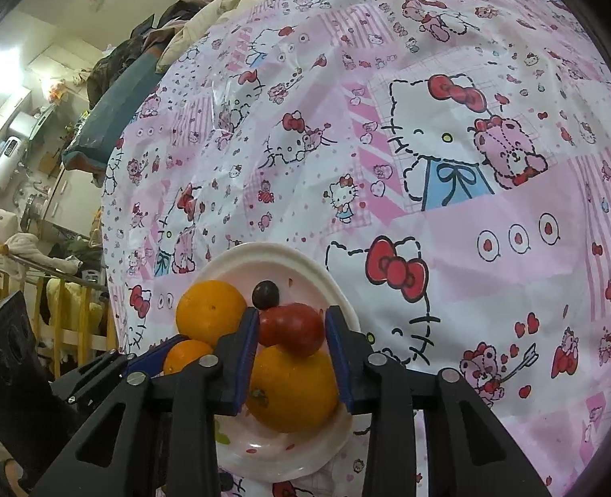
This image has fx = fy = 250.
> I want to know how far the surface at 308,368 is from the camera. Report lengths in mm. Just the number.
130
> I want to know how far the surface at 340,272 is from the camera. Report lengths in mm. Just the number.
166
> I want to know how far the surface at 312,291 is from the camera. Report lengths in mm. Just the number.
175
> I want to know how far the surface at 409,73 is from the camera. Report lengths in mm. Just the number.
180
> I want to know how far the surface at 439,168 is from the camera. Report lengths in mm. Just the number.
148
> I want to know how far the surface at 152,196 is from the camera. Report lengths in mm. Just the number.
354
